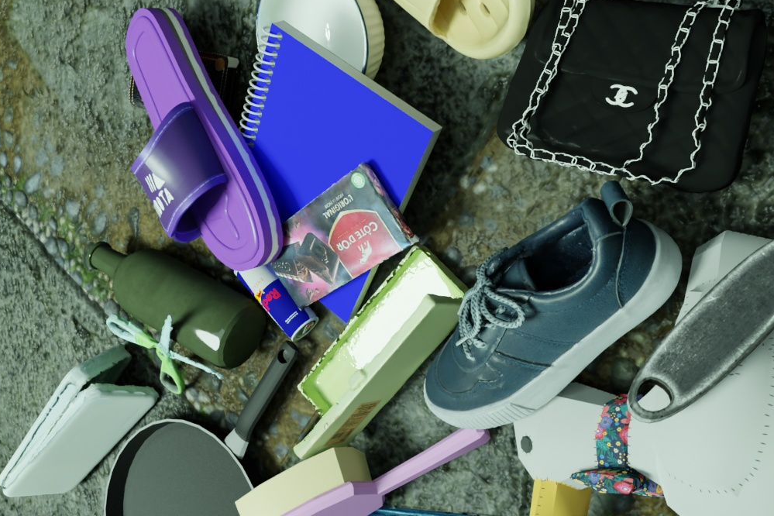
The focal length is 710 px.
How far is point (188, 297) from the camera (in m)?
0.675
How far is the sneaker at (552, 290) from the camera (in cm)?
50.4
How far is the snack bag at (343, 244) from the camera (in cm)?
59.3
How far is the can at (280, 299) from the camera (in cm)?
66.8
